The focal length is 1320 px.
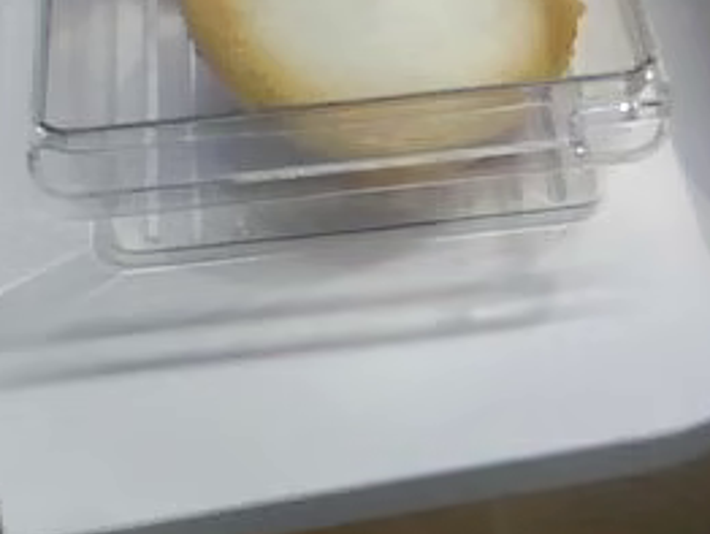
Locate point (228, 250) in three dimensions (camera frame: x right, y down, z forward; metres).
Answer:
(-0.031, -0.004, 0.323)

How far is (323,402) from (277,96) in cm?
6.9

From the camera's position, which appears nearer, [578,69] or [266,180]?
[266,180]

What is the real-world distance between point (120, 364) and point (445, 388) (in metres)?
0.076

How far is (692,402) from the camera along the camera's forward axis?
0.293 m

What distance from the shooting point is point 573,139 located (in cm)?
28.9

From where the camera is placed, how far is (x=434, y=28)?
0.307 m

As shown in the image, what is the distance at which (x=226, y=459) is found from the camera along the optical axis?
11.48 inches

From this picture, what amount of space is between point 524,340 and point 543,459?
31 mm

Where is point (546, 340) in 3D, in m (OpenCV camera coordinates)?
(0.044, 0.017, 0.305)

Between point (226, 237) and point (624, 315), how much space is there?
0.319 ft

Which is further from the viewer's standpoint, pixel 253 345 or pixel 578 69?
pixel 578 69

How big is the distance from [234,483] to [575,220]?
10.6 centimetres

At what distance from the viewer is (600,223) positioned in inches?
12.76

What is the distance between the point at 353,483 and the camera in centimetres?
28.6

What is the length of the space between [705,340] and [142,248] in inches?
5.35

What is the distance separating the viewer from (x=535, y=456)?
0.288 meters

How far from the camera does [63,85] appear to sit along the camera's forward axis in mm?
354

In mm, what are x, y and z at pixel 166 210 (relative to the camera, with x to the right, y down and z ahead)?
(-43, -13, 306)

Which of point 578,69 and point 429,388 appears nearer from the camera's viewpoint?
point 429,388

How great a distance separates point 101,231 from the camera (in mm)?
329
